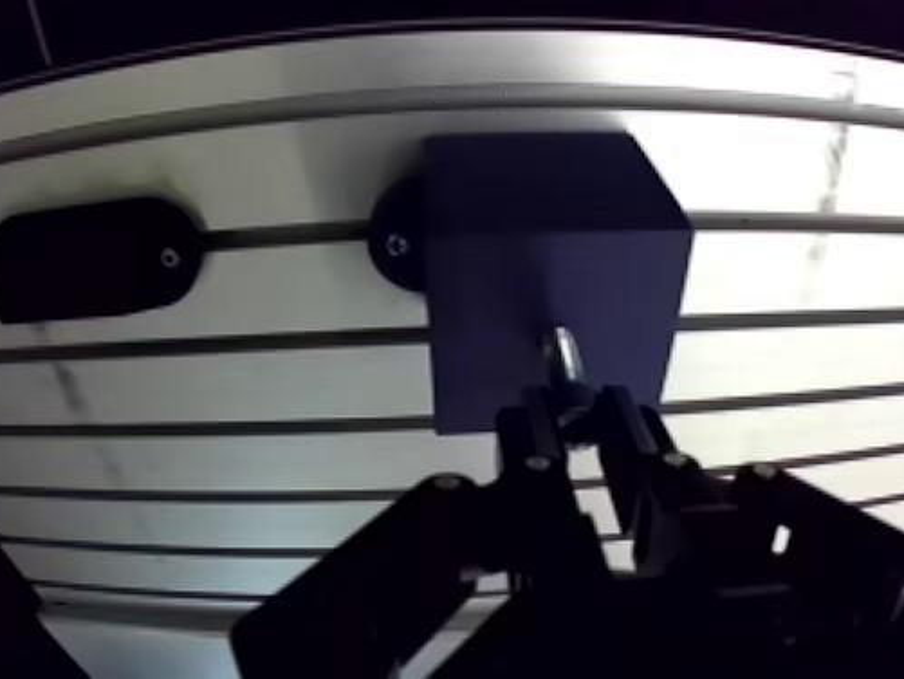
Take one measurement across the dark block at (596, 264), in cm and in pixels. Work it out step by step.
Actual size: about 7.6 cm
Endpoints: (422, 289), (691, 251)
Size in the image = sqrt((691 - 422)^2 + (289 - 251)^2) = 272 px
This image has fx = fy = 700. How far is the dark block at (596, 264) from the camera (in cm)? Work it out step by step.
Distance = focal length * actual size / size in the image = 700 * 7.6 / 272 = 19.6 cm
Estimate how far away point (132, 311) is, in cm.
25.9
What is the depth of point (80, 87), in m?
0.213
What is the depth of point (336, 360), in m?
0.295
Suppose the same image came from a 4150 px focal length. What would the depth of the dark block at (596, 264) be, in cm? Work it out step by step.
Distance = focal length * actual size / size in the image = 4150 * 7.6 / 272 = 116.0 cm
